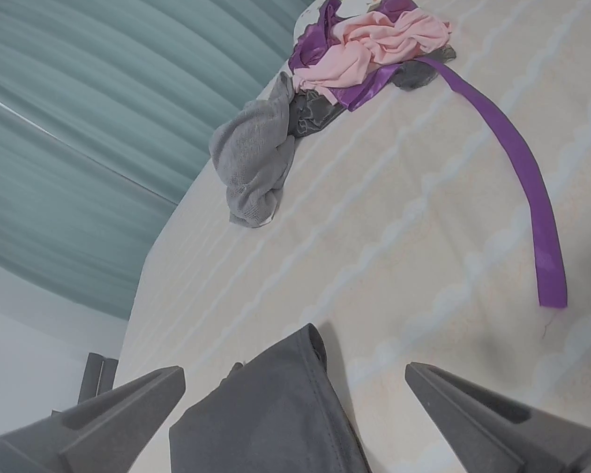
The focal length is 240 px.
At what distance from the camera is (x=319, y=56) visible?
33.9 cm

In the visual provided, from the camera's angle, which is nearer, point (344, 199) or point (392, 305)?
point (392, 305)

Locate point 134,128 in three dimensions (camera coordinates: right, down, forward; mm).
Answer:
(-984, -679, 1261)

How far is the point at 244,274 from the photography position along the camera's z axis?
35.0cm

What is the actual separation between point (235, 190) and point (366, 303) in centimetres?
26.3

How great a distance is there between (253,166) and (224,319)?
0.24 metres

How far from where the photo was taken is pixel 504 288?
117mm

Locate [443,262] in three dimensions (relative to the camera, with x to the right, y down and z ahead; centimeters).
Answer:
(10.3, 1.7, 15.4)

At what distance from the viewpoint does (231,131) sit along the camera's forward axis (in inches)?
15.73

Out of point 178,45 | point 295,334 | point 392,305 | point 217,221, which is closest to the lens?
point 392,305

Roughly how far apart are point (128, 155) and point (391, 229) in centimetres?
170.5

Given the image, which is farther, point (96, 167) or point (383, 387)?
point (96, 167)

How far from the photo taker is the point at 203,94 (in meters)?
1.28

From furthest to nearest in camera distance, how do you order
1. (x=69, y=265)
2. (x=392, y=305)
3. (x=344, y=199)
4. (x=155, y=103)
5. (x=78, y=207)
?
(x=69, y=265)
(x=78, y=207)
(x=155, y=103)
(x=344, y=199)
(x=392, y=305)

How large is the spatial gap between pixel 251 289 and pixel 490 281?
0.879 ft

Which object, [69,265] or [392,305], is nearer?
[392,305]

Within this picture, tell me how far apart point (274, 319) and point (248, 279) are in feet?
0.31

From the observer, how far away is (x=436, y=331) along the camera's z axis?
0.14 meters

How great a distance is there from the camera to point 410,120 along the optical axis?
0.24 meters

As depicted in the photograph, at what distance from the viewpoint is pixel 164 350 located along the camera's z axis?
470mm

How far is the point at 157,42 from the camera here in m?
1.02

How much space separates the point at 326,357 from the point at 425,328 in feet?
0.28

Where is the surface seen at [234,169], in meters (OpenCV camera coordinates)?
(-0.095, -0.105, 0.367)
